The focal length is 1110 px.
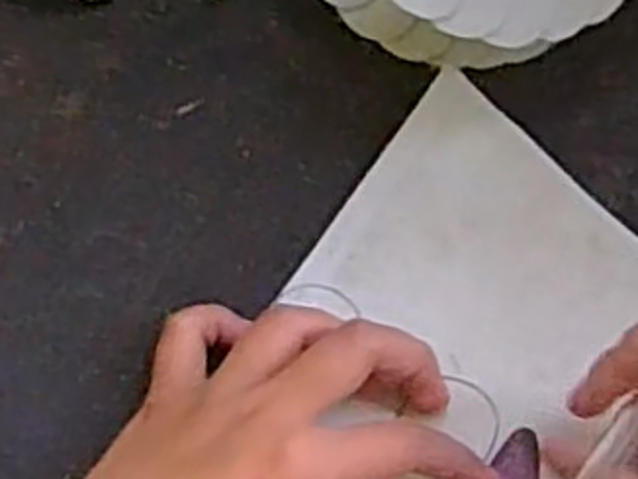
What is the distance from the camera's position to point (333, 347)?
34.4 cm

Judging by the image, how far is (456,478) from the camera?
0.35 metres

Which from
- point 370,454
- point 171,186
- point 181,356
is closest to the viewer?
point 370,454

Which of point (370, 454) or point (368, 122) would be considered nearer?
point (370, 454)

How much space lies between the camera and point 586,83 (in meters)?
0.42

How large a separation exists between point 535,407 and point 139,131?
17.2cm

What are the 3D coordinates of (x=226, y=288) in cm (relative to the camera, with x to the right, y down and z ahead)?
(-3.3, 1.7, 39.1)

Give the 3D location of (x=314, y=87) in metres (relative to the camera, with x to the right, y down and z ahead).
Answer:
(-0.002, -0.056, 0.412)

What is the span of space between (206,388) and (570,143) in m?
0.16

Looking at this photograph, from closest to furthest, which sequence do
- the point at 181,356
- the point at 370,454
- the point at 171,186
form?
the point at 370,454, the point at 181,356, the point at 171,186

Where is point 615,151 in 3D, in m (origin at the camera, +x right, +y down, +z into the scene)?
(0.110, -0.033, 0.412)

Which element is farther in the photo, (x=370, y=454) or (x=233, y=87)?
(x=233, y=87)

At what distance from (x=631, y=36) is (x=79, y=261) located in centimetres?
22.2

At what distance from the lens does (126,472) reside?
336 millimetres

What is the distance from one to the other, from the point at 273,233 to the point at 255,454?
0.10m

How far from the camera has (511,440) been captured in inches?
14.63

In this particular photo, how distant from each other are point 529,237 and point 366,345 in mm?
82

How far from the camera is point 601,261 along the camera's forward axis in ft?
1.27

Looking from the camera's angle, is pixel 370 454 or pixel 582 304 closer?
pixel 370 454

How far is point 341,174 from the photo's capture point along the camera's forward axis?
40.2 centimetres

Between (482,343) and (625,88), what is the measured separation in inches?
4.57

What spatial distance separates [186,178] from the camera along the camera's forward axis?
0.40 m

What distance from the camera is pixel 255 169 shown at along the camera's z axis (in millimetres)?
405
